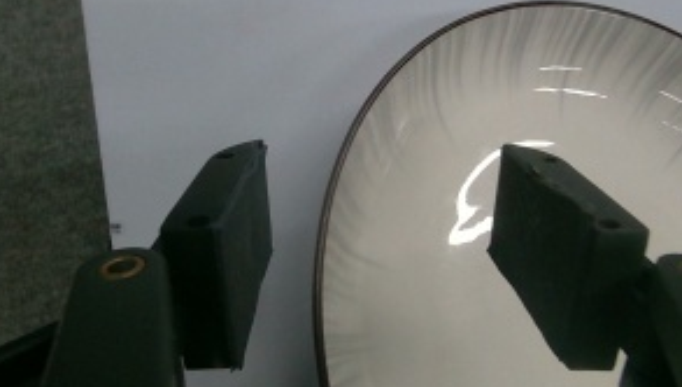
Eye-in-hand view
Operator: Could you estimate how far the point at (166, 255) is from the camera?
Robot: approx. 7.5 centimetres
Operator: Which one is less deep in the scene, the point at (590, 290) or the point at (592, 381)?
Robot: the point at (590, 290)
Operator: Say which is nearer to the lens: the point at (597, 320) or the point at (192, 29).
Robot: the point at (597, 320)
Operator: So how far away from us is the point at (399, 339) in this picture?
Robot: approx. 12.7 centimetres
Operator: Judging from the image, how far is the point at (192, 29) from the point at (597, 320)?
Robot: approx. 12.7 centimetres
